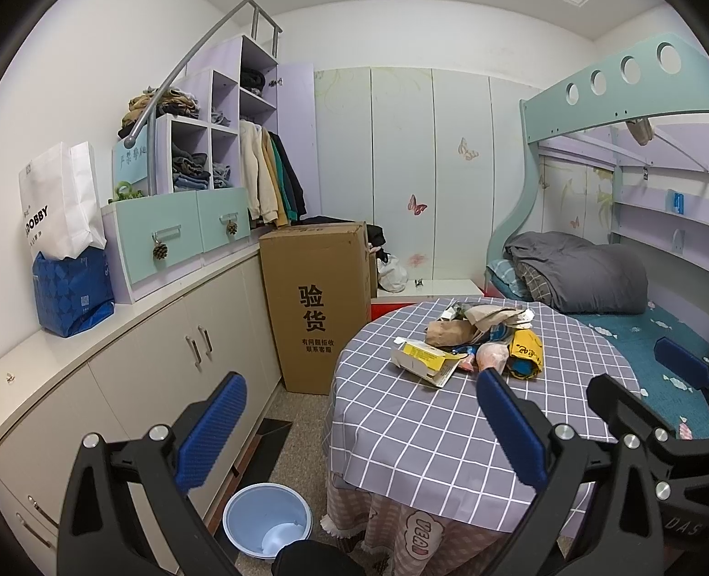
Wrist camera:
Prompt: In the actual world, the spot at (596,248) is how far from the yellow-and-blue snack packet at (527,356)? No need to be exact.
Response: 148cm.

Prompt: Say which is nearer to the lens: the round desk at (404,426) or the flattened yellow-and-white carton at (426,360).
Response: The round desk.

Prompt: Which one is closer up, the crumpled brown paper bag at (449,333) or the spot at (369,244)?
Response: The crumpled brown paper bag at (449,333).

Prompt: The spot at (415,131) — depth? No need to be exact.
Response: 156cm.

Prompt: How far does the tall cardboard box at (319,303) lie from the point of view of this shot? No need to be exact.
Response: 122cm.

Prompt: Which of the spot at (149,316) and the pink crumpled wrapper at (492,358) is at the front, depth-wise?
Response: The pink crumpled wrapper at (492,358).

